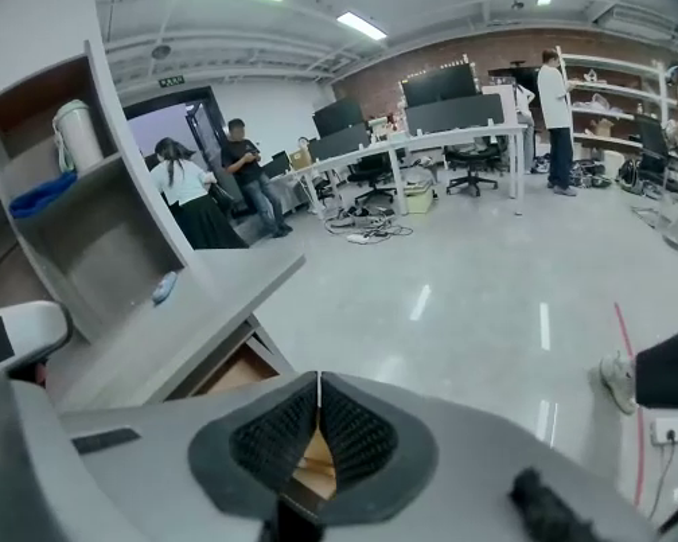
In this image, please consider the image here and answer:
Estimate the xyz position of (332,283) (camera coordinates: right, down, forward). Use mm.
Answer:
(-43, 88, 1469)

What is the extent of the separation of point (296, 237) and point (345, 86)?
13.077 feet

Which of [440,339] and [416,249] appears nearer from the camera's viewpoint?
[440,339]

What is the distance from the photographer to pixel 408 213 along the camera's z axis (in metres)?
2.151

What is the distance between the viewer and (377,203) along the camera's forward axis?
2.682 metres

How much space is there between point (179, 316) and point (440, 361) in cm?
90.1

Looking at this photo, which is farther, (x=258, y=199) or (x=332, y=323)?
(x=258, y=199)

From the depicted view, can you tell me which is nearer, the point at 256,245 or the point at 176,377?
the point at 176,377

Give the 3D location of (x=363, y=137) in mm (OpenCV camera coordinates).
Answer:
(273, -1356, 1867)

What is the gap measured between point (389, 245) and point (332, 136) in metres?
1.399

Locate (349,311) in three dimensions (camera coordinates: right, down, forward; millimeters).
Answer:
(61, 238, 1185)

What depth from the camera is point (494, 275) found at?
1067 mm

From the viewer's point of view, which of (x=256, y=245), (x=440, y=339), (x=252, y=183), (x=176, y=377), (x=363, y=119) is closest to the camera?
(x=176, y=377)

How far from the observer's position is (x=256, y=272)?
22.6cm

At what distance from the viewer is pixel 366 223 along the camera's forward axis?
2104 mm

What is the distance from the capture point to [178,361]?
129 mm

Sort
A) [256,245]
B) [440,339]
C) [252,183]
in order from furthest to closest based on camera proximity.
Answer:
1. [256,245]
2. [252,183]
3. [440,339]

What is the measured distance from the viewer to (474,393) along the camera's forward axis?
2.008ft

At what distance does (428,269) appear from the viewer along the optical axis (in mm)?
1287

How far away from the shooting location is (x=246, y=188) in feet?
7.563

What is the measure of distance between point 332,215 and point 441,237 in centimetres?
163.9

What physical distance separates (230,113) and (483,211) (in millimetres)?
3840

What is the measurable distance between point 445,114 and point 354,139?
92.5cm
